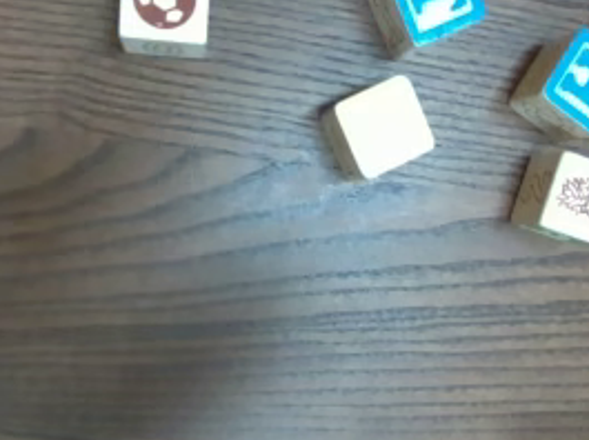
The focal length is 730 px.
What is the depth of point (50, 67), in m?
0.28
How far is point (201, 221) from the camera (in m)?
0.29
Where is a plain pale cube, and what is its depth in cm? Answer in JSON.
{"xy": [374, 123], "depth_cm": 26.4}
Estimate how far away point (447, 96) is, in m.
0.30
